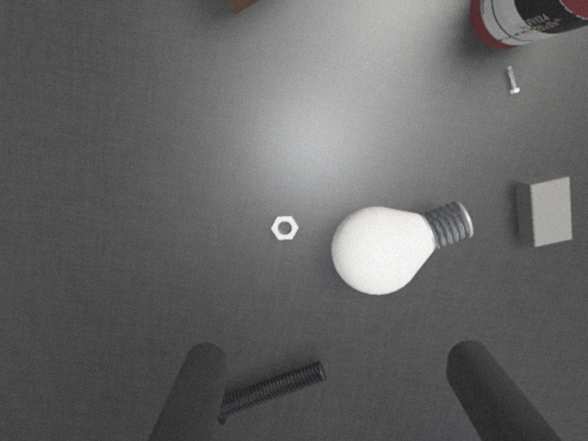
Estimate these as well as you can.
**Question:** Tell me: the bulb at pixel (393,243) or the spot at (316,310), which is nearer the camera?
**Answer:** The bulb at pixel (393,243)

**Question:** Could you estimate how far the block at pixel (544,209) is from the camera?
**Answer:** ~25.6 cm

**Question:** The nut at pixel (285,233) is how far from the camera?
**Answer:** ~27.4 cm

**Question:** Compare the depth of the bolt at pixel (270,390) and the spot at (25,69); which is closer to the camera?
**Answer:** The spot at (25,69)

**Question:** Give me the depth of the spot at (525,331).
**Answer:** ~30.2 cm

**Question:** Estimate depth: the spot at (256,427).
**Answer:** ~32.4 cm

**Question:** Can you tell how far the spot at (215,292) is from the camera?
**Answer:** ~29.1 cm

